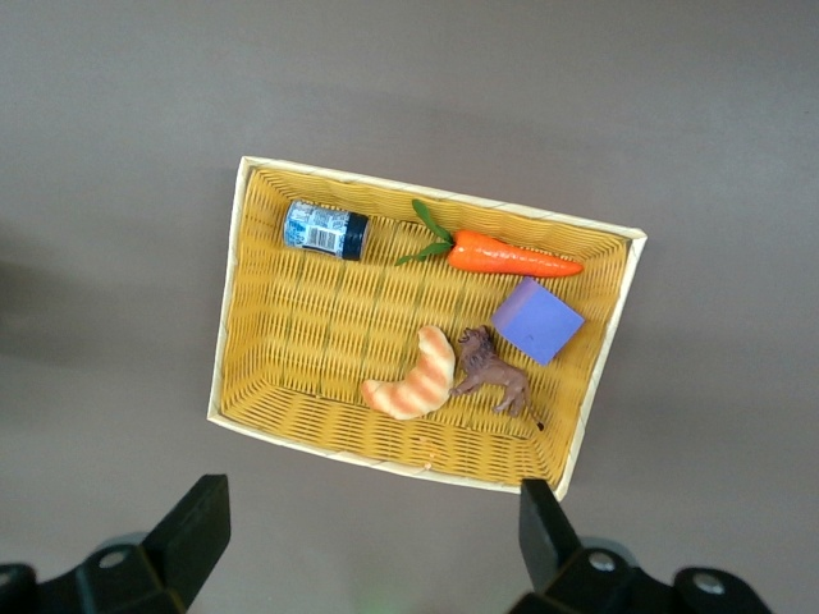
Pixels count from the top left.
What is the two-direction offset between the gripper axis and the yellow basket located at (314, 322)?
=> 3.3 in left, then 0.3 in up
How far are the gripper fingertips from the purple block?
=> 11.7 in
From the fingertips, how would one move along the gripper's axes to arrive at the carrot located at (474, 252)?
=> 2.7 in right, then 3.0 in up, then 11.3 in forward
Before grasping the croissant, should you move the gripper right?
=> yes
